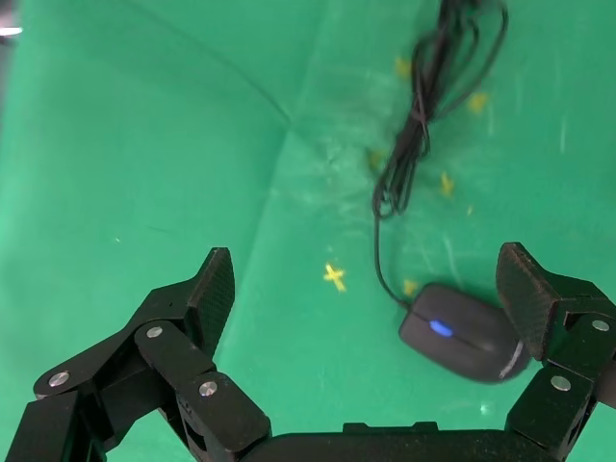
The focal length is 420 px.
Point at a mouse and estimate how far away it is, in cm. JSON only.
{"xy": [460, 332], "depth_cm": 28.7}
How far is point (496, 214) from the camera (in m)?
0.297
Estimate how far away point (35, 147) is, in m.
0.231
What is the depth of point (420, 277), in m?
0.299
